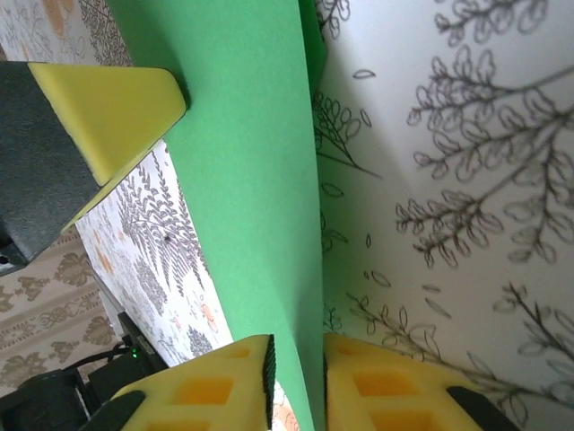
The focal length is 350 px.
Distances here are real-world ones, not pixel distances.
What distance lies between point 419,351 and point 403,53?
6.4cm

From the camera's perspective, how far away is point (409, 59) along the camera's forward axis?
0.190 ft

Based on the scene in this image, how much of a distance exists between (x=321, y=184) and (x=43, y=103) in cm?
7.2

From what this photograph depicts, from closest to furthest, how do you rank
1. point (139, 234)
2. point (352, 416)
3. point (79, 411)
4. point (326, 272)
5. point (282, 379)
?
1. point (352, 416)
2. point (326, 272)
3. point (282, 379)
4. point (139, 234)
5. point (79, 411)

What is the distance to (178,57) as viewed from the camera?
0.109 m

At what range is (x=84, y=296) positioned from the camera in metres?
0.657

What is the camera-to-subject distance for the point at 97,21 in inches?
6.38

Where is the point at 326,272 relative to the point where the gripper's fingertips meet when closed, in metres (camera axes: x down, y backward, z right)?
(-0.020, -0.004, 0.009)

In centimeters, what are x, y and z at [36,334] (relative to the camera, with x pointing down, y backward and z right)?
(21.3, -61.7, -45.2)

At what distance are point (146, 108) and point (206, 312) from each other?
0.406ft

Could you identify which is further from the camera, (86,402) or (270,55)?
(86,402)

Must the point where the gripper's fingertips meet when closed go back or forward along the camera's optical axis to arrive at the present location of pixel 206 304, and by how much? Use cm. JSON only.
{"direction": "forward", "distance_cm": 9.5}

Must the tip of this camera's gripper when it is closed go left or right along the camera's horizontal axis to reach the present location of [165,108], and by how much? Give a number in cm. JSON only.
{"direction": "left", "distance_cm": 4.0}

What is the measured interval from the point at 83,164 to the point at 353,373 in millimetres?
85

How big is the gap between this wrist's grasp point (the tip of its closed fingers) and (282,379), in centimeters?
5.4

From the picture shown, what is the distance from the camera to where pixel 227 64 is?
91 millimetres

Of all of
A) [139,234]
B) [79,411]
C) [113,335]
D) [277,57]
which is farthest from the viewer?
[113,335]

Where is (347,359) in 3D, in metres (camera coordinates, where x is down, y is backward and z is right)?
(0.031, -0.074, 0.012)

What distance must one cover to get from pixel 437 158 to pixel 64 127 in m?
0.089

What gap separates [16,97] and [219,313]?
127mm

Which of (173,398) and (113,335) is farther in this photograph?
(113,335)

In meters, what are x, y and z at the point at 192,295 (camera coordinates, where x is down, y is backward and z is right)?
(0.047, -0.204, -0.057)

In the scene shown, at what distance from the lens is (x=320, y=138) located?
3.16 inches

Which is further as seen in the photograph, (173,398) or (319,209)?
(319,209)

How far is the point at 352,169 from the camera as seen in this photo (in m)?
0.076

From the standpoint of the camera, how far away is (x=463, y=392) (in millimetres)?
61

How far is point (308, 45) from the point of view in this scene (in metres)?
0.073
